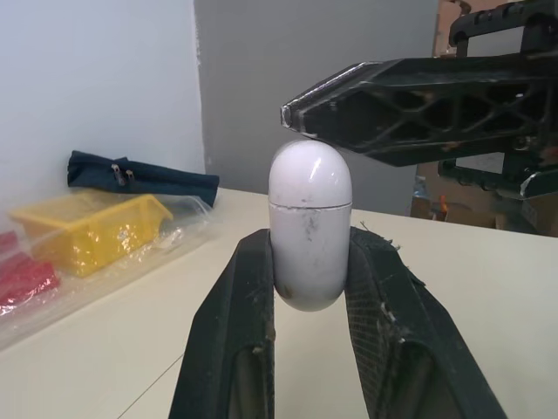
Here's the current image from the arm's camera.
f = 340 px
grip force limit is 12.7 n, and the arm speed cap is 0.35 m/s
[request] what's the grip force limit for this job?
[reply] 12.7 n
[request] How much further from the camera does pixel [57, 316] appear to be than pixel [487, 182]? A rough figure will do.
[reply] 10 inches.
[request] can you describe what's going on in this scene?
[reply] a gripper with dark fingers is holding a white capsule-shaped object above a cream table. on the left there's a clear plastic bag with yellow and red things in it, and a dark blue fabric pouch behind it. the walls behind are white and grey, and another dark mechanical part reaches in from the right.
[request] distance from camera to pixel [345, 125]? A rough figure will do.
[reply] 4 inches.
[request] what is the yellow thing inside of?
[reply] a clear plastic bag
[request] How far off is the point near [309, 226] from whoever took this picture? A rough figure will do.
[reply] 3 inches.
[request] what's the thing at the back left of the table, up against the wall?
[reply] it's a dark blue fabric pouch or case with zipper pulls.
[request] Distance between pixel [487, 182] and pixel [345, 125] please
A rough figure will do.
[reply] 2 inches.
